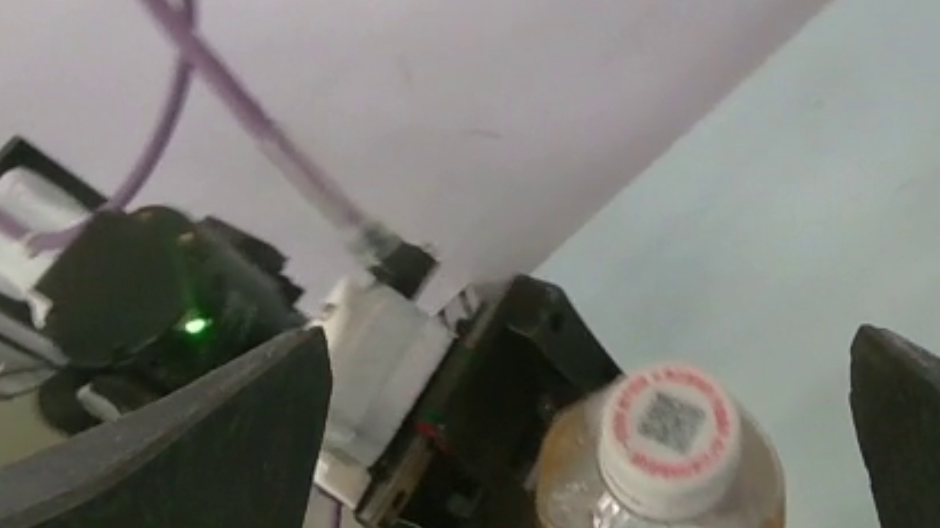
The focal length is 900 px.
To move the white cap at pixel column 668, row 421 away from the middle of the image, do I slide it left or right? right
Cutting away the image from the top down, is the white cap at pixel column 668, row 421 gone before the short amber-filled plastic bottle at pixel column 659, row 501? yes
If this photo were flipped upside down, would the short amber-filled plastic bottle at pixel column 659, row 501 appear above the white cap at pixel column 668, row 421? yes
